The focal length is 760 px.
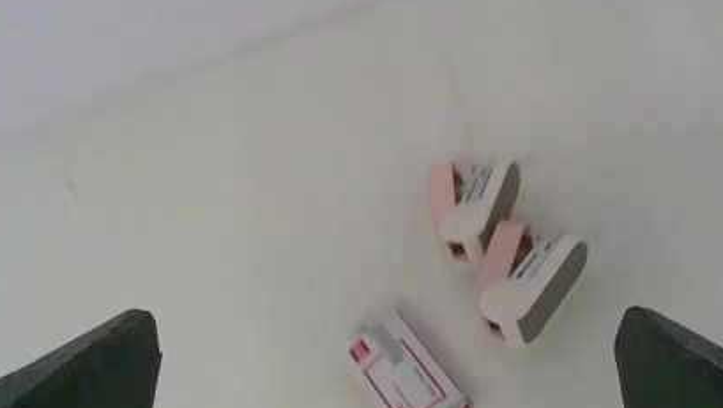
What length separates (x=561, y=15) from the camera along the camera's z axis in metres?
0.529

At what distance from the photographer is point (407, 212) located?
1.501 ft

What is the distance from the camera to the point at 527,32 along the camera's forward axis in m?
0.528

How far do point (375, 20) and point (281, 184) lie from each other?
171 mm

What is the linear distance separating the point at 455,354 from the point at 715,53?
0.248 metres

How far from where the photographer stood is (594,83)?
47.3 cm

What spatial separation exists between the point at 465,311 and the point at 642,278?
91 millimetres

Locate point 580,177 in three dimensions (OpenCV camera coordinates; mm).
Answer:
(125, -15, 429)

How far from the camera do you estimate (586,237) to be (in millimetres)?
402

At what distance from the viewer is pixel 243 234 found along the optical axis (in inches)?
19.49

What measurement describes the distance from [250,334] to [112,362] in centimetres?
31.9

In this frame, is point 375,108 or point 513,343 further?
point 375,108

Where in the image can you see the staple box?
(412, 380)

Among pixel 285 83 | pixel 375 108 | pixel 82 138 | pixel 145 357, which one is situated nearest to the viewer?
pixel 145 357

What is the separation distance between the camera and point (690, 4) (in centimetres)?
49.1

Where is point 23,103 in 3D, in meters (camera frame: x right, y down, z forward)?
(-0.280, -0.083, 0.647)

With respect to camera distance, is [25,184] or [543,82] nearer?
[543,82]

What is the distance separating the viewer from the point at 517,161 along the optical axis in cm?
45.4
